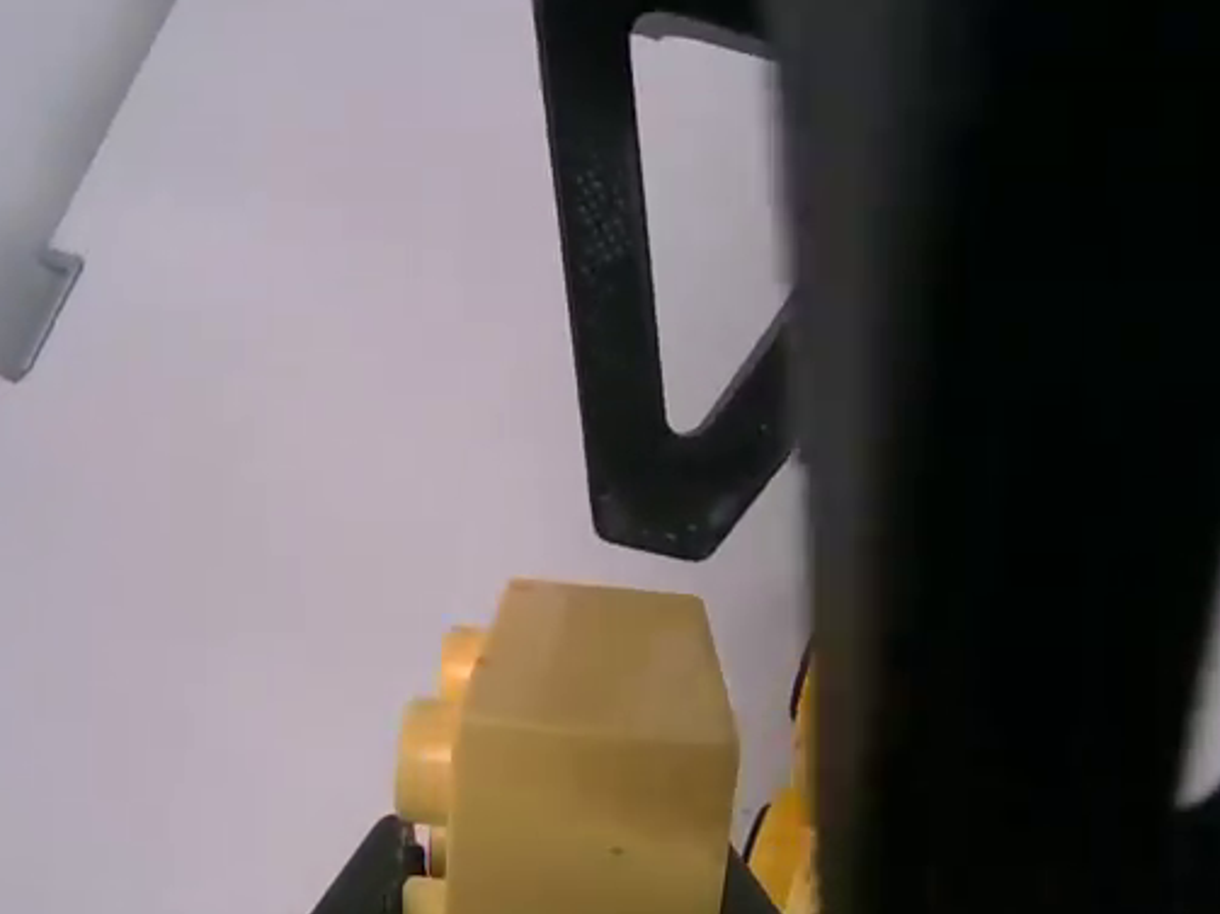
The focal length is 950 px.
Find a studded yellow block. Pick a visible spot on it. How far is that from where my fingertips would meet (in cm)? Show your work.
Where the fingertips would meet: pixel (525, 868), depth ~ 9.5 cm
Studded yellow block: pixel (573, 757), depth ~ 6.2 cm
Ahead = object depth - fingertip depth = 6.2 - 9.5 = -3.3 cm
Right of the fingertips ~ 0.3 cm
Down from the fingertips ~ -1.9 cm
Total distance = sqrt(ahead**2 + right**2 + down**2) = sqrt((-3.3)**2 + 0.3**2 + (-1.9)**2) = 3.8 cm
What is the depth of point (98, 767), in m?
0.35
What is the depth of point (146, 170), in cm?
43.7
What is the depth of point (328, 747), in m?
0.32
